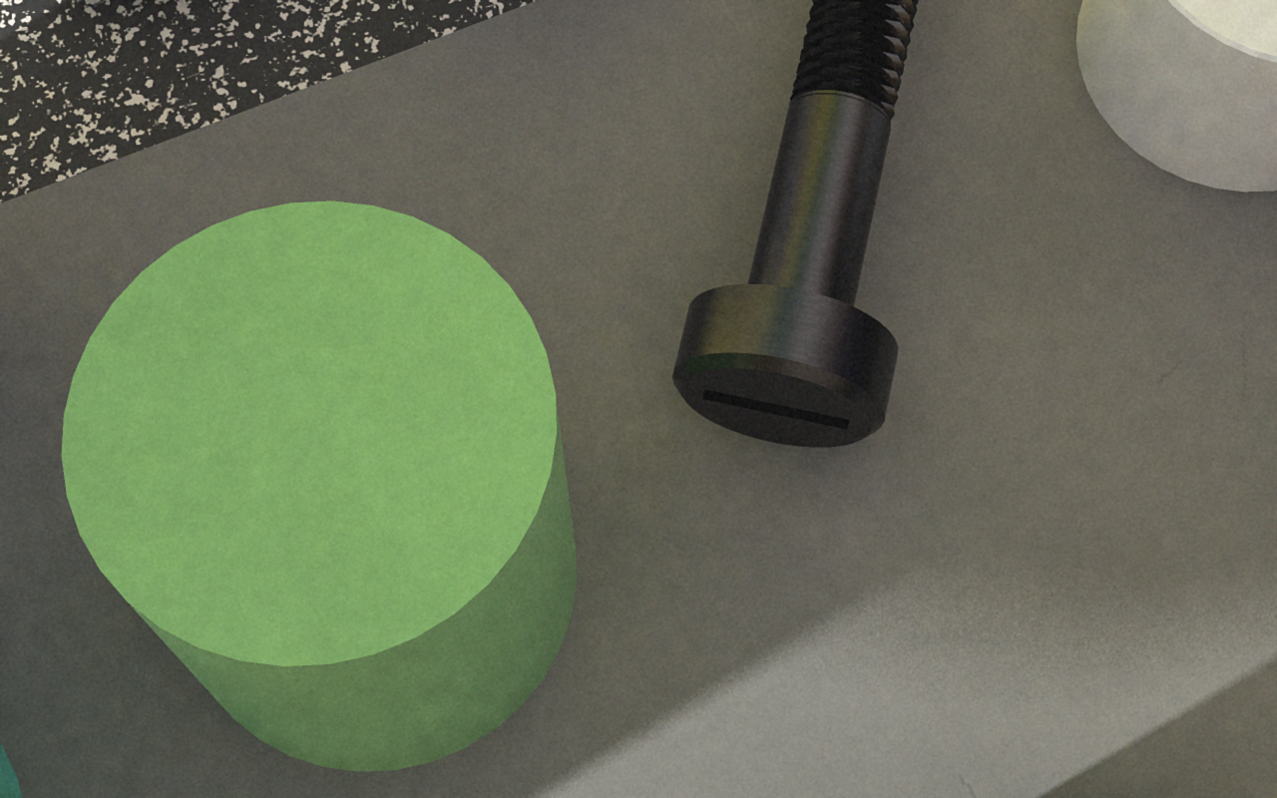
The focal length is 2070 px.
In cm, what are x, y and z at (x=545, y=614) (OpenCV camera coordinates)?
(-1.2, 2.8, 27.0)

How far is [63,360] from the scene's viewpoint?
30.9 cm

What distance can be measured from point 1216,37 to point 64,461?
0.163m

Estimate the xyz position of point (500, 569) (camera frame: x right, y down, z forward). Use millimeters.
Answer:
(-16, 19, 232)

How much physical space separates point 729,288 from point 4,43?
0.427 ft

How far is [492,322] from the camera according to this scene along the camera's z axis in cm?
24.3

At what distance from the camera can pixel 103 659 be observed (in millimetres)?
293

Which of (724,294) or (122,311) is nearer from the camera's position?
(122,311)

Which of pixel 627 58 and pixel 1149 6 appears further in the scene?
pixel 627 58

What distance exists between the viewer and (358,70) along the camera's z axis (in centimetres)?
32.7

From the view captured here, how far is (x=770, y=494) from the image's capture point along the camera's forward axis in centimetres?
30.1

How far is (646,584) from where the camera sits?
296mm

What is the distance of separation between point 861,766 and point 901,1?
11.3 centimetres

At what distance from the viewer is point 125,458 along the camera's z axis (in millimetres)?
238

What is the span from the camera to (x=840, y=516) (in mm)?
300

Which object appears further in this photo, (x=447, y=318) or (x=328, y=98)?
(x=328, y=98)

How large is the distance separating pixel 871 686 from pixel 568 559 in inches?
1.91
